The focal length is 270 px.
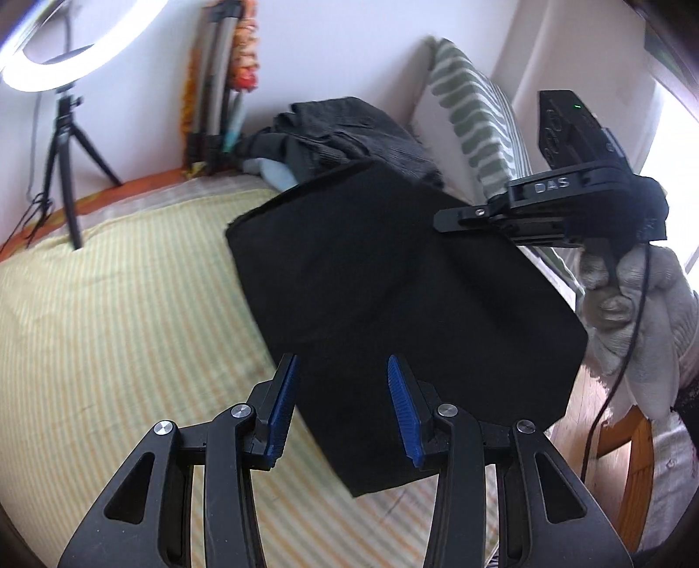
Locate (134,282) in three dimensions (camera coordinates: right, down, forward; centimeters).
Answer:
(-19.7, -0.7, 19.3)

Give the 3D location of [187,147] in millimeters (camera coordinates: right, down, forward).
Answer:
(-258, -230, 334)

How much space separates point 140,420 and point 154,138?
1.375 feet

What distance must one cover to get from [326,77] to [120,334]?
22.46 inches

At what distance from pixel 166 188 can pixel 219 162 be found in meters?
0.091

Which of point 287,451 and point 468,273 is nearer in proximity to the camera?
point 287,451

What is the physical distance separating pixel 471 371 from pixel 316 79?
0.570 meters

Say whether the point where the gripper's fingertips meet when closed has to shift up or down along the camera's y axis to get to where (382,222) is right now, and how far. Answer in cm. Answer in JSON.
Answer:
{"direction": "up", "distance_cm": 8.4}

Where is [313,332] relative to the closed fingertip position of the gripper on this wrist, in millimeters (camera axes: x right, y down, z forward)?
(-20, -8, 37)

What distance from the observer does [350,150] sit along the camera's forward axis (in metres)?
0.276

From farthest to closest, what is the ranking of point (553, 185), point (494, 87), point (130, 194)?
1. point (494, 87)
2. point (130, 194)
3. point (553, 185)

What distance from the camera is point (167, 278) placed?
20.8cm

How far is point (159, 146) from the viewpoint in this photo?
31.9 centimetres

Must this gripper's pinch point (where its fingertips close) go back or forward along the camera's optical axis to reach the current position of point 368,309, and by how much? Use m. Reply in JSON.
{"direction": "forward", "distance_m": 0.039}

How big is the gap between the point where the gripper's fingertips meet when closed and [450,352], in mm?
68

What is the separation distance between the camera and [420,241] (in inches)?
7.26

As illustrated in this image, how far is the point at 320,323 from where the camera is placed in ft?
0.555

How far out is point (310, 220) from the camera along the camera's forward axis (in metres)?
0.202

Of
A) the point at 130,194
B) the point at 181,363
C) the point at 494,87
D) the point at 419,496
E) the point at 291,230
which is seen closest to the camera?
the point at 419,496

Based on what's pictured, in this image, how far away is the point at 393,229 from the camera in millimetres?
187

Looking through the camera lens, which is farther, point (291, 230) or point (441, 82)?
point (441, 82)

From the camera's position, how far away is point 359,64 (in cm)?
44.8

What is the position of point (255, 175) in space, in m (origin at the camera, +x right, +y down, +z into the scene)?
(-0.143, -0.179, 0.379)

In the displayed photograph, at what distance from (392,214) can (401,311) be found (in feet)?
0.240

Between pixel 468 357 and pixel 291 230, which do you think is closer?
pixel 468 357

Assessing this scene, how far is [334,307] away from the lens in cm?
17.2
